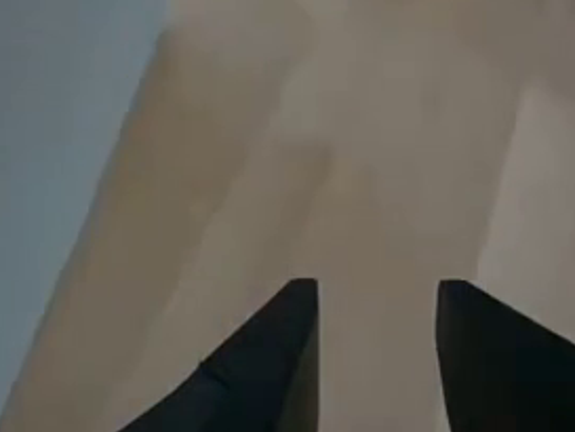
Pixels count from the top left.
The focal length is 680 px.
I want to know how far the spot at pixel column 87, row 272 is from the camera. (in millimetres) It's roughly 310 millimetres from the lens.
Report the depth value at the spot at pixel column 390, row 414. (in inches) The spot at pixel column 390, row 414 sits about 11.7 inches away.
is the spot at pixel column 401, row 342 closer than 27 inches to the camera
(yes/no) Yes.
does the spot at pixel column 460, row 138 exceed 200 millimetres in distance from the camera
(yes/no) Yes.
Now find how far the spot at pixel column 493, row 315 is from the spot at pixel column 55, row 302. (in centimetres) 24.6 centimetres
